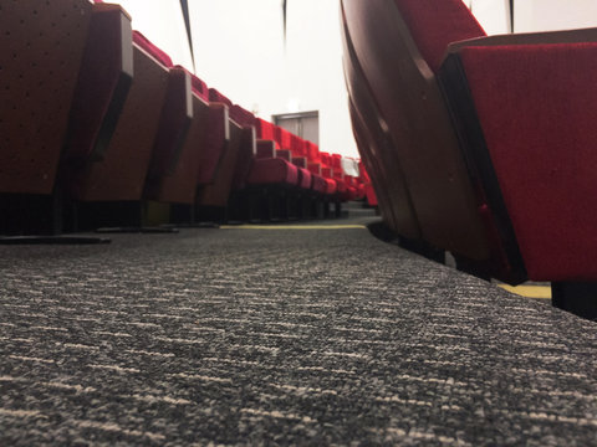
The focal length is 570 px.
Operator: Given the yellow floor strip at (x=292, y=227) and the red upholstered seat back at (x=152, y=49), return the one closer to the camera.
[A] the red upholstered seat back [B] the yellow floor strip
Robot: [A]
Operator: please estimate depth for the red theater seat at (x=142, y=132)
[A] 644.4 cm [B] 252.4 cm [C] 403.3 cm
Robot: [B]
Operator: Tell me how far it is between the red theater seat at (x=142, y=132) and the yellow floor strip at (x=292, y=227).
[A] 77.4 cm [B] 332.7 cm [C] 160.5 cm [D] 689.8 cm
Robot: [C]
